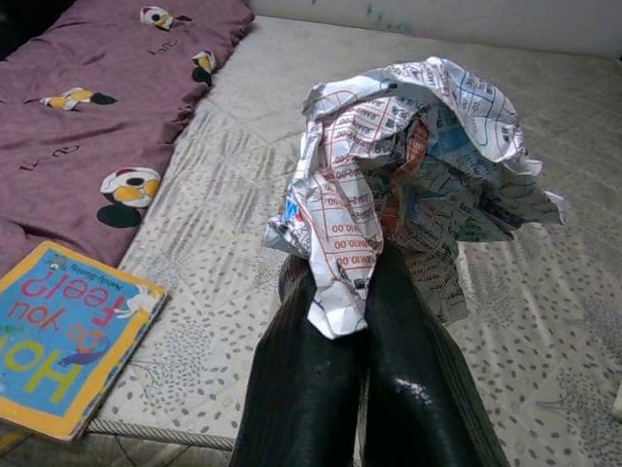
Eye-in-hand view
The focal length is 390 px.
Query: How far into the scene is the crumpled paper located at (408, 157), counting from the camera, in cm? Roughly is fine. Don't use digits.
Result: nine centimetres
Query: dist the crumpled paper located at (408, 157) to the spot at (341, 301), in cm? Roughly is fine. Don't use digits.
Result: five centimetres
Query: Distance of the spot at (577, 170) from camera < 200 centimetres? (Y/N)
Result: Y
Query: how far the spot at (538, 245) from the spot at (192, 190)
[cm] Roughly is fine. Don't use digits.
Result: fifty-seven centimetres
